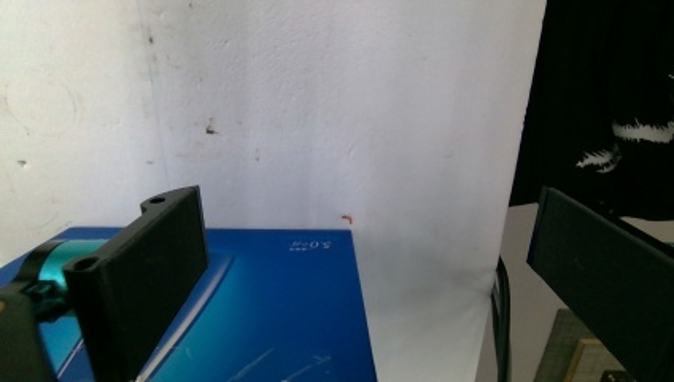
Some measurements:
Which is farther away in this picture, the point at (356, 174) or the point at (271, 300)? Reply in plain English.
Out of the point at (356, 174) and the point at (271, 300), the one further from the camera is the point at (356, 174).

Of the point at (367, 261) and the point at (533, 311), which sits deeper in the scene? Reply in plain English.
In terms of distance to the camera, between the point at (367, 261) and the point at (533, 311) the larger belongs to the point at (533, 311).

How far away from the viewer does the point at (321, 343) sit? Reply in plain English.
Looking through the camera, the point at (321, 343) is about 18.0 cm away.

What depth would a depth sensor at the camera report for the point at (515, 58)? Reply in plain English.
The photo places the point at (515, 58) at a depth of 26.7 cm.

